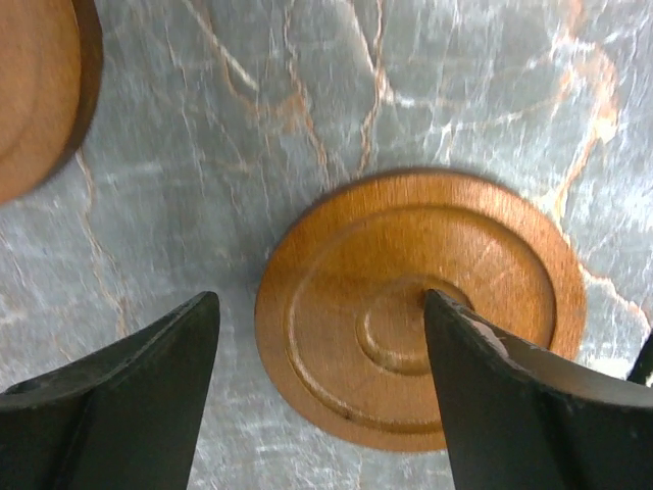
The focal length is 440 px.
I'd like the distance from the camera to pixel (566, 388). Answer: Roughly 0.072 meters.
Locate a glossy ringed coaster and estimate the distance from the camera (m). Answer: (365, 265), 0.145 meters
